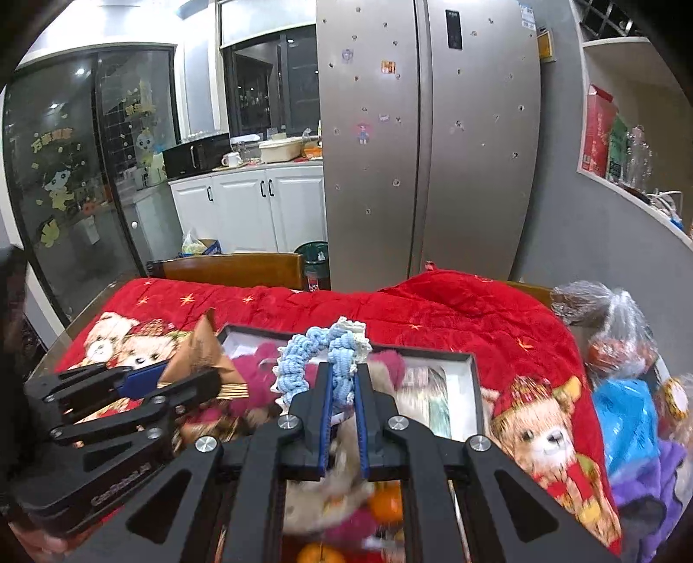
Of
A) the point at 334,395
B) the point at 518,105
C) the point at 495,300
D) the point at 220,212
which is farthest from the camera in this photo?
the point at 220,212

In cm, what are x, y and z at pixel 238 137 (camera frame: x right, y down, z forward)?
(-78.6, -124.3, 165.8)

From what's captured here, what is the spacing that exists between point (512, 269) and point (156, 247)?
251.1 centimetres

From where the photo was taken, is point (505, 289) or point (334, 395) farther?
point (505, 289)

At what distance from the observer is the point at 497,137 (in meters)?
0.756

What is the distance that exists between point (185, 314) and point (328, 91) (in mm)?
942

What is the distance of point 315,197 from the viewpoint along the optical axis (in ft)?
4.971

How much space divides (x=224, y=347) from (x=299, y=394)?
0.258 metres

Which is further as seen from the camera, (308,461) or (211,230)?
(211,230)

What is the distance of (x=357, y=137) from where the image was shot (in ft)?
2.971

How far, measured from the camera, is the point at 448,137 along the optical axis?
32.21 inches

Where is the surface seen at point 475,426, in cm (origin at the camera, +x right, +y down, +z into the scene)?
(13.4, 12.7, 21.9)

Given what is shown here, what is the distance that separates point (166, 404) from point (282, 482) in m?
0.077

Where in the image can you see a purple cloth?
(654, 490)

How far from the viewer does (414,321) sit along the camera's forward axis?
0.374 m

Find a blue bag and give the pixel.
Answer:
(628, 425)

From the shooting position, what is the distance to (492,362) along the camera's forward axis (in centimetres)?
29.4

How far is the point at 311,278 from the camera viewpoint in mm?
1472

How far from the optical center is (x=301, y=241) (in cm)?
173.7
